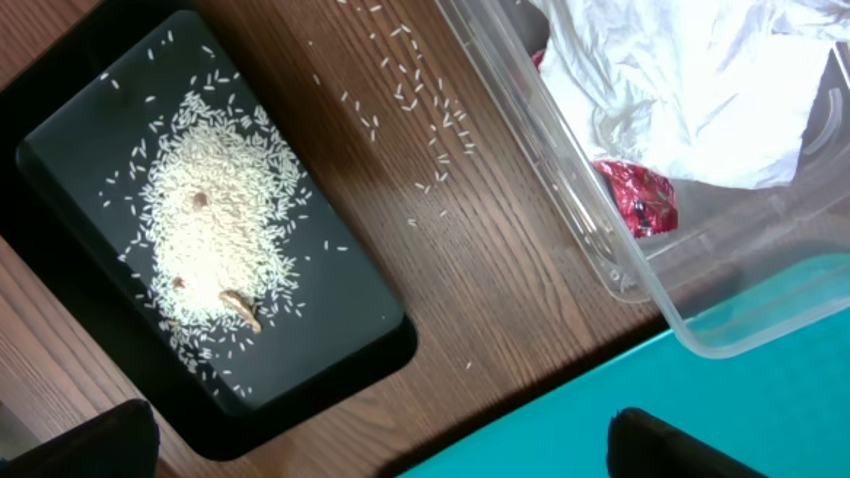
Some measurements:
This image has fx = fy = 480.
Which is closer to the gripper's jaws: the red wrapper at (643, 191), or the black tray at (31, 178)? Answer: the red wrapper
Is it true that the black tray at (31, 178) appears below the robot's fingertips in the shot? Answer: no
